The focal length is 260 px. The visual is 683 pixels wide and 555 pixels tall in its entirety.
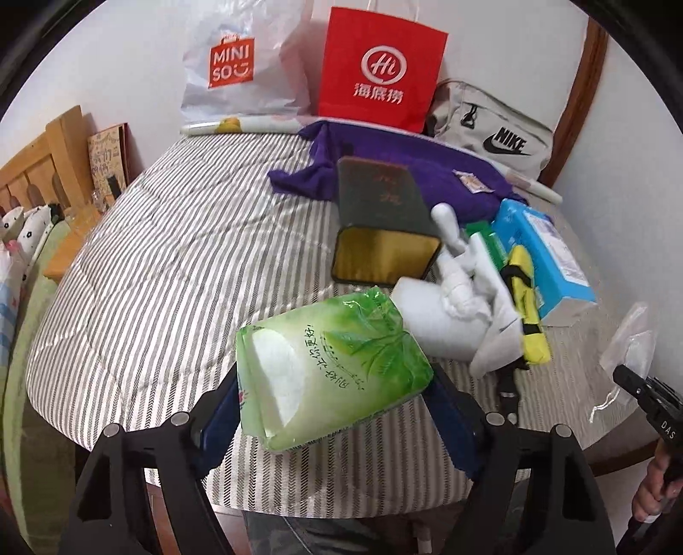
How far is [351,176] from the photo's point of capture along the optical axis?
0.213 meters

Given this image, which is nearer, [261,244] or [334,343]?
[334,343]

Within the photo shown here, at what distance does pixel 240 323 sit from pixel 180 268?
84 mm

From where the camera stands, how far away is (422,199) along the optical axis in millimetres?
208

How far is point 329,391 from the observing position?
0.095 meters

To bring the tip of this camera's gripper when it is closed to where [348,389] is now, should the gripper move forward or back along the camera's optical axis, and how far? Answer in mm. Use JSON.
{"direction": "back", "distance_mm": 35}

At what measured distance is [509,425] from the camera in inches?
2.56

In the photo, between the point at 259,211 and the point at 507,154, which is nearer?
the point at 259,211

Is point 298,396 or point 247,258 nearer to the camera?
point 298,396

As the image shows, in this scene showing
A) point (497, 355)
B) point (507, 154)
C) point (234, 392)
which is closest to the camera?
point (234, 392)

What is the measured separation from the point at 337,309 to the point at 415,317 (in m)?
0.078

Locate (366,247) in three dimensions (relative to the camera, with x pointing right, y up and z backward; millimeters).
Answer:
(21, 35, -187)

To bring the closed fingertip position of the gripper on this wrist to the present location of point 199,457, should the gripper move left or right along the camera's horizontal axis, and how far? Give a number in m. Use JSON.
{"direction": "left", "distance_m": 0.042}

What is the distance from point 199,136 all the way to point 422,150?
416 millimetres

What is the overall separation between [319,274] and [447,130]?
0.477m

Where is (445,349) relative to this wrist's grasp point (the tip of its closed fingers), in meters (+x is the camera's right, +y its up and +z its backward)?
(0.078, -0.003, -0.045)

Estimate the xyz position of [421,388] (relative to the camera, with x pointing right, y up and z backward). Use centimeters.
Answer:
(3.4, -3.7, -9.9)

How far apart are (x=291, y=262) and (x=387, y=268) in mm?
83

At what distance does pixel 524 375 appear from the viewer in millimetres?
191

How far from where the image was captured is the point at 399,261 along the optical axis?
0.652 feet

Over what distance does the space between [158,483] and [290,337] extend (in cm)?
14.3

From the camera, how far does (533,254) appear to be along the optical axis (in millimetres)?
224

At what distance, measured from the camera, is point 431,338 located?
0.171 m

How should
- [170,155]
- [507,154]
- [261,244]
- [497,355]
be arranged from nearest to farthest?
[497,355], [261,244], [170,155], [507,154]

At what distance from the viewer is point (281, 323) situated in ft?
0.355

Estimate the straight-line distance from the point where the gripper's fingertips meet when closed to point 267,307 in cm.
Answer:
8.9

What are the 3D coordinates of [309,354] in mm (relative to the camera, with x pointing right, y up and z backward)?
(-11, -22, -101)
